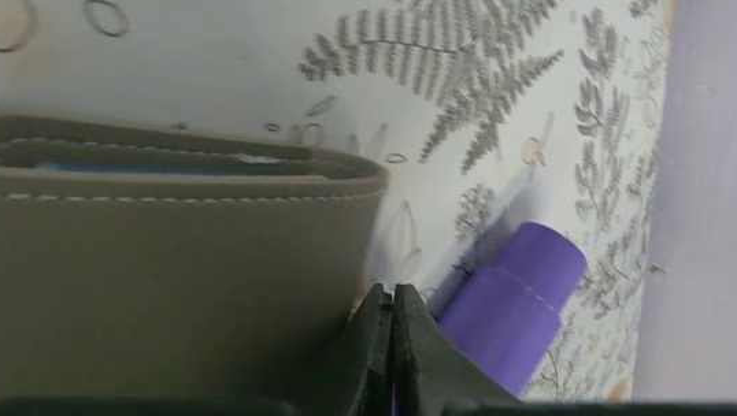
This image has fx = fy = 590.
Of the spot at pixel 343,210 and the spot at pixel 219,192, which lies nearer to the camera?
spot at pixel 219,192

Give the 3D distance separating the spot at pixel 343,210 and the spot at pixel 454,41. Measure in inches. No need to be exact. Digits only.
2

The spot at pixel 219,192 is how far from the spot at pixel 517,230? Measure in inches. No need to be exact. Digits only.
5

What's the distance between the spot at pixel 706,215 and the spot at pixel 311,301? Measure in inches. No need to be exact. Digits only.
9

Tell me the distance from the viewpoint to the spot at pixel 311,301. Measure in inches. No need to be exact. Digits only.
4

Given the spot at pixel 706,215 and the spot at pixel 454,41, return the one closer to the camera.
spot at pixel 454,41

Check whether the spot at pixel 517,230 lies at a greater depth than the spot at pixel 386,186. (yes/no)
yes

